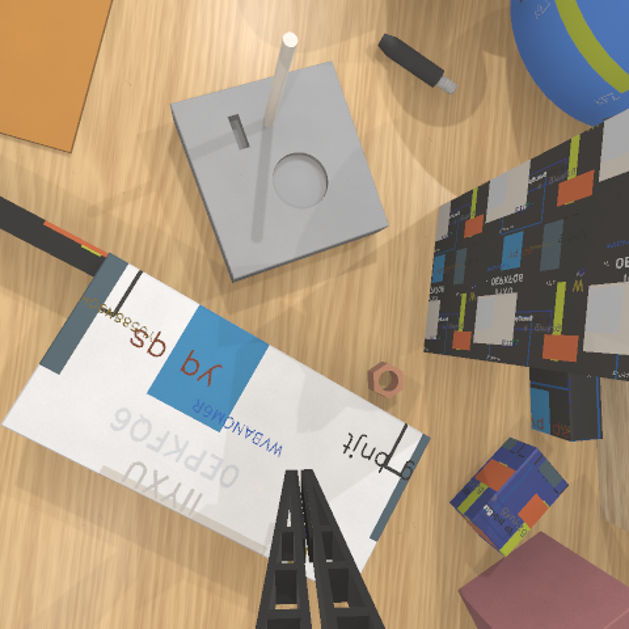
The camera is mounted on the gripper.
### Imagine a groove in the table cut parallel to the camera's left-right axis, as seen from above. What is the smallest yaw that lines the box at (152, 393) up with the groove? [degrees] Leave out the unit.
30

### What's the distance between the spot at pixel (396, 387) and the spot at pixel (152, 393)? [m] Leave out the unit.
0.12

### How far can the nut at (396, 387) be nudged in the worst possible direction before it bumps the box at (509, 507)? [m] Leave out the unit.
0.07

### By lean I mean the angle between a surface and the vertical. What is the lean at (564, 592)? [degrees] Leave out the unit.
0

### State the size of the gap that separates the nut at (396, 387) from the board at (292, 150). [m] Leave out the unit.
0.07

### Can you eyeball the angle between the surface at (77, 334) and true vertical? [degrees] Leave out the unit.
90

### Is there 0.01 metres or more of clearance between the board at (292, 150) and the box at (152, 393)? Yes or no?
yes

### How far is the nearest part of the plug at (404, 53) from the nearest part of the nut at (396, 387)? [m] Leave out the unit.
0.15

